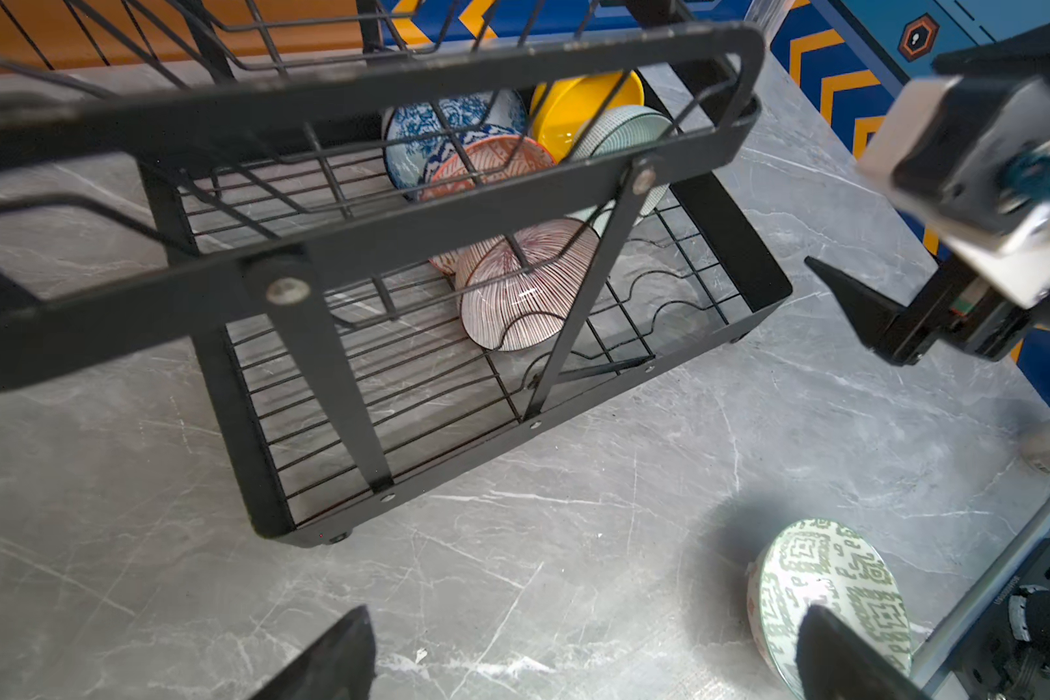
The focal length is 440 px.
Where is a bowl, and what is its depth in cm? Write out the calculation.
Position in the image: (820, 565)
Endpoints: (749, 624), (896, 586)
Apparent size = sqrt((896 - 749)**2 + (624 - 586)**2) = 152 px
True size ~ 11.3 cm
Distance from the camera = focal length * true size / apparent size = 440 * 11.3 / 152 = 32.7 cm
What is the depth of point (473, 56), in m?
0.081
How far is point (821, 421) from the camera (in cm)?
42.8
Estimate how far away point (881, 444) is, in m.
0.437
